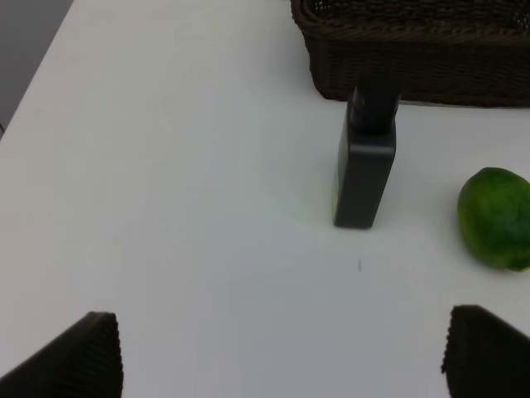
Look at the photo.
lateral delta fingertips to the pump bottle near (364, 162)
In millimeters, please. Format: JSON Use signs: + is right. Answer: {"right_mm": 66}
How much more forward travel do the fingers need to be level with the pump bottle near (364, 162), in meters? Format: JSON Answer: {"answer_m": 0.234}
